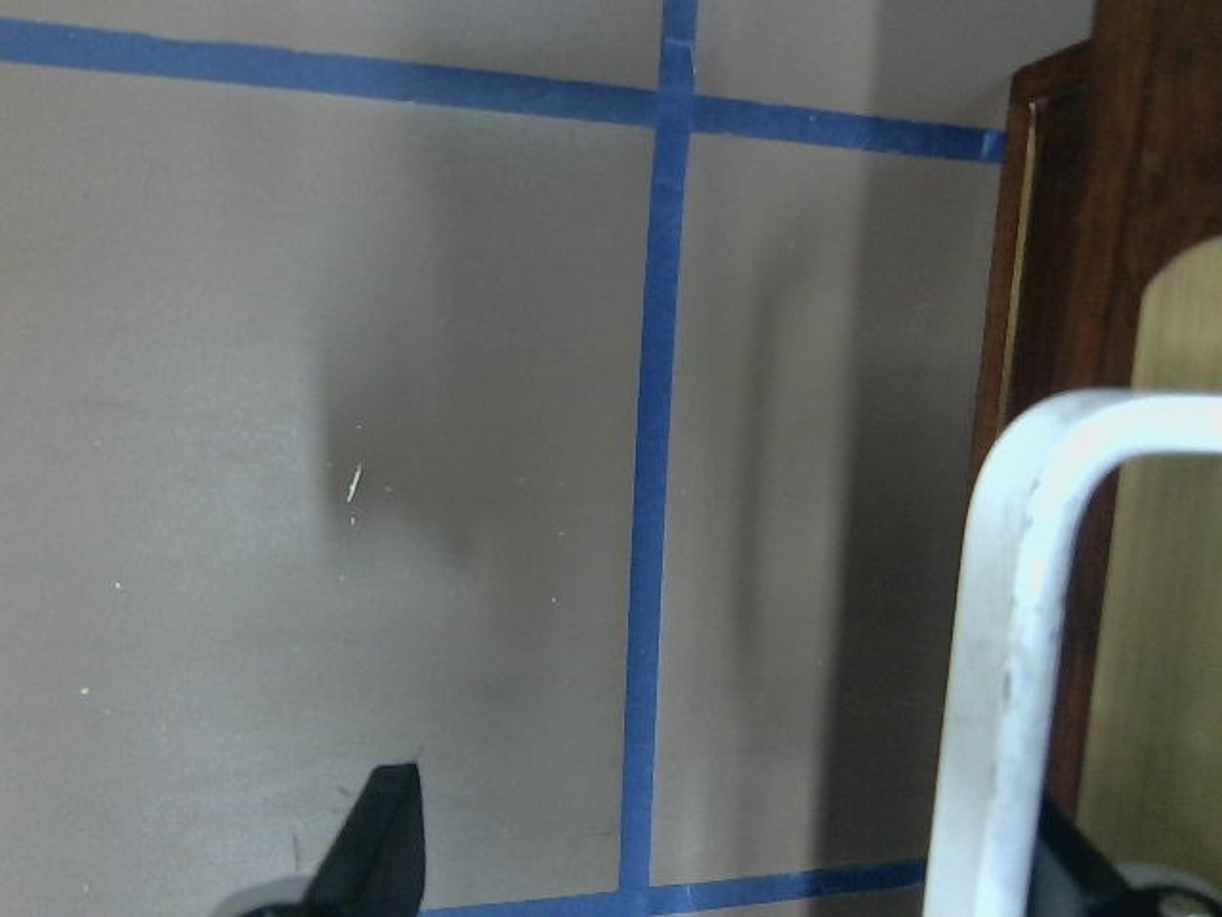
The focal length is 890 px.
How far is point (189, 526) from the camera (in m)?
0.246
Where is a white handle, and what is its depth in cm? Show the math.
Location: (1012, 631)
Edge pixels: (926, 871), (1130, 391)
Apparent size = sqrt((1130 - 926)^2 + (871 - 391)^2) = 522 px
Actual size: about 8.3 cm
Depth = focal length * actual size / apparent size = 890 * 8.3 / 522 = 14.2 cm
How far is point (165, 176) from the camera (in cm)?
22.6
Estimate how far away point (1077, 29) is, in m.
0.275
